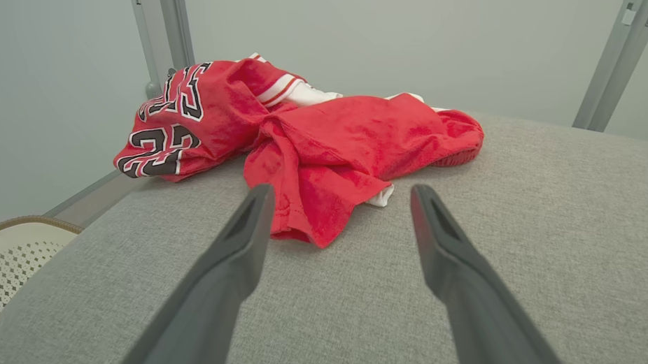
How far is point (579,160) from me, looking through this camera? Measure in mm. Roughly 350mm
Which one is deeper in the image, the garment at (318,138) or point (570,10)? Point (570,10)
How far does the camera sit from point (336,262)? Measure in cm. Roughly 24.2cm
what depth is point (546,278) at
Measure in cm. Roughly 22.8cm
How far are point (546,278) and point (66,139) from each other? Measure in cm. Roughly 87.1cm
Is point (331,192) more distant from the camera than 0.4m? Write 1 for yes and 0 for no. 0
